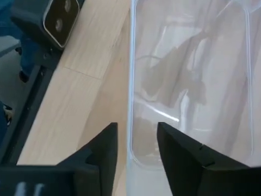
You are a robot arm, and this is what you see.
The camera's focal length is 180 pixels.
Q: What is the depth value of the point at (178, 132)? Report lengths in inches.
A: Approximately 3.5 inches.
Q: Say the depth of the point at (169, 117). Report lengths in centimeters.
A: Approximately 16.4 centimeters.
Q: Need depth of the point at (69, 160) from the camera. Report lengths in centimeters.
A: Approximately 6.0 centimeters.
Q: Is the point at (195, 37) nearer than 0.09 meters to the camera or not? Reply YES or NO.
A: NO.
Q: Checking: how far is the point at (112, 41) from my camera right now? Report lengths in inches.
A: Approximately 6.5 inches.
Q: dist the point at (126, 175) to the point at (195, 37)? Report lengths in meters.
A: Approximately 0.144 meters.
